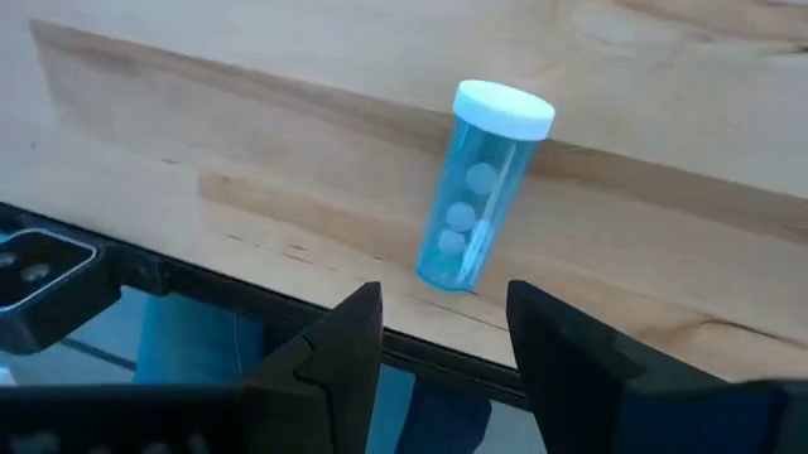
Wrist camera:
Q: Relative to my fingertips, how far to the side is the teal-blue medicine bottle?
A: right by 14 millimetres
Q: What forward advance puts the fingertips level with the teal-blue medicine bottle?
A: approx. 17 millimetres
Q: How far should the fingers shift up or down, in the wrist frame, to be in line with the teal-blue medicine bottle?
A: up by 45 millimetres
